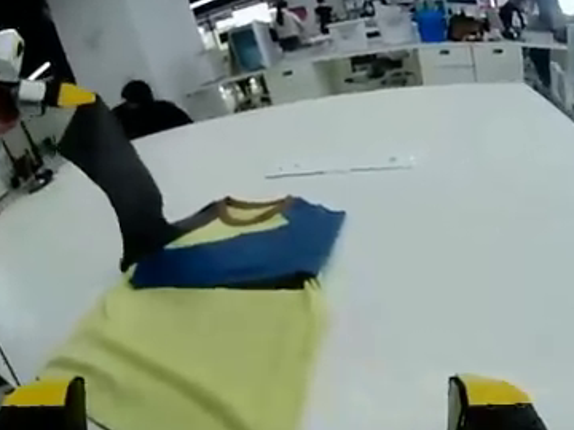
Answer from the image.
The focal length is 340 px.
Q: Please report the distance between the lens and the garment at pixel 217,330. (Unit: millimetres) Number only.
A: 362
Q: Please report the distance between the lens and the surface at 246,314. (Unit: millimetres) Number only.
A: 375
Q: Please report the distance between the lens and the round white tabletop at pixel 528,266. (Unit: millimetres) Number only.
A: 311
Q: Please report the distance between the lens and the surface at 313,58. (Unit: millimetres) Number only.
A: 2312
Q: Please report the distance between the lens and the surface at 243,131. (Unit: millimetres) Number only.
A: 1039
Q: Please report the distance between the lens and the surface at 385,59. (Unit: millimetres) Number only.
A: 4261
